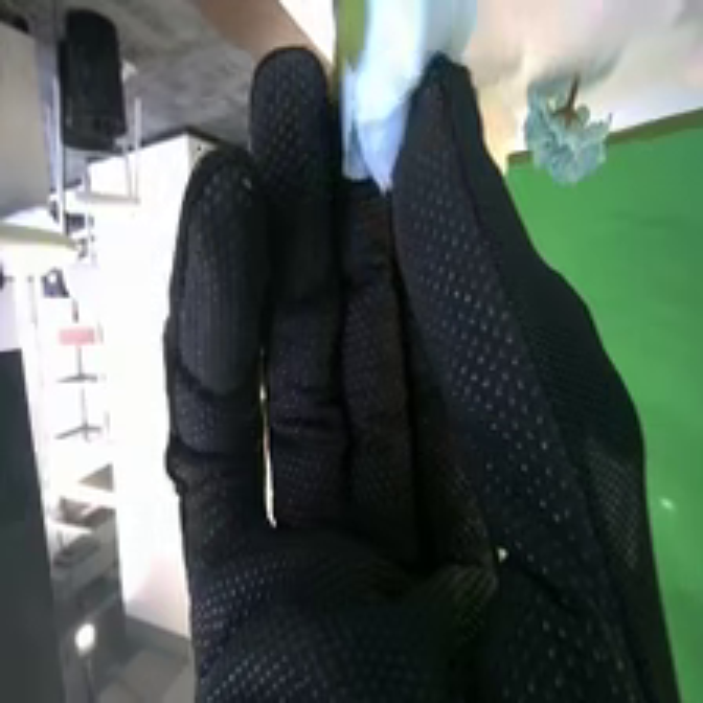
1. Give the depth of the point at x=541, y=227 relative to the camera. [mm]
1126 mm.
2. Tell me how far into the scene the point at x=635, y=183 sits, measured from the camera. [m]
Its depth is about 1.054 m.
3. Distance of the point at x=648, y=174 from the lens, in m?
I'd say 1.043 m.
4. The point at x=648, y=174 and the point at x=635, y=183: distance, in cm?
They're about 3.3 cm apart.
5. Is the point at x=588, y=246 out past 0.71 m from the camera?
Yes
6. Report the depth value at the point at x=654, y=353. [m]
It's 1.067 m away.
